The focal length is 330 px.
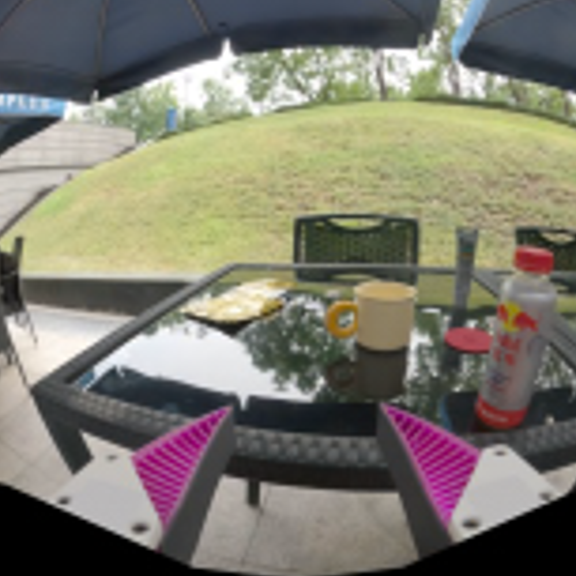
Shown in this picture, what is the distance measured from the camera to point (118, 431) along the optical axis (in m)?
0.301

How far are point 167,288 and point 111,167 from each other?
357.8cm

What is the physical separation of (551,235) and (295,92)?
408.4 cm

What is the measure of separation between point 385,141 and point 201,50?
2798mm

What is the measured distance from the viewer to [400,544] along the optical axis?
764 millimetres

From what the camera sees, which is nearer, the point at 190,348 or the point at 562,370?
the point at 562,370

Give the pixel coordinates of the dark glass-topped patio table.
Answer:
[291,363]

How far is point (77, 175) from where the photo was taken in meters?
4.968

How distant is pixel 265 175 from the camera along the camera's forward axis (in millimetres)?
3973

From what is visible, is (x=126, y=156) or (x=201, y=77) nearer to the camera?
(x=201, y=77)

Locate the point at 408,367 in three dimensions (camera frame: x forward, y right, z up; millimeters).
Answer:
(420, 163, -108)

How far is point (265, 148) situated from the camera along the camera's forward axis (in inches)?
164.17

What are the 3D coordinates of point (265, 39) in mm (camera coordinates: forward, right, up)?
(1612, -155, 1542)

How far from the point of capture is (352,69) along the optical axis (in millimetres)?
3721

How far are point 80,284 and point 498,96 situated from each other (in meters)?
5.754

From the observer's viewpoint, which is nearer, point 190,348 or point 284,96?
point 190,348

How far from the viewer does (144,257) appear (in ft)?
12.367

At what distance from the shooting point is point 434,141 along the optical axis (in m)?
3.648
